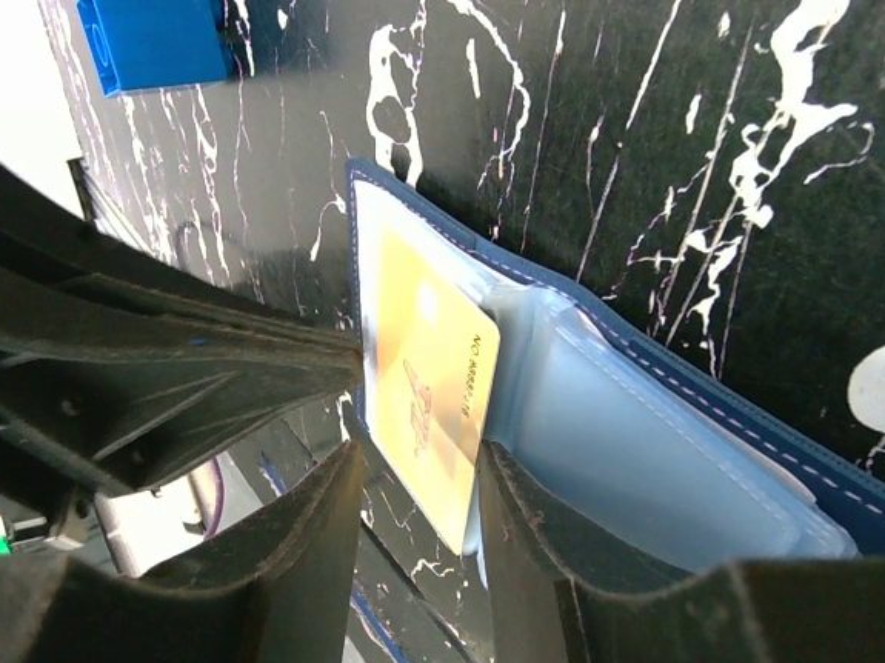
Input: If the image were rotated by two quarter turns, would the small blue cube at (150, 45) sit on the right or left?
Output: right
Input: Seen from the wrist camera, if the small blue cube at (150, 45) were carried over to a box held by the gripper, which way would the small blue cube at (150, 45) move, right or left?
Output: right
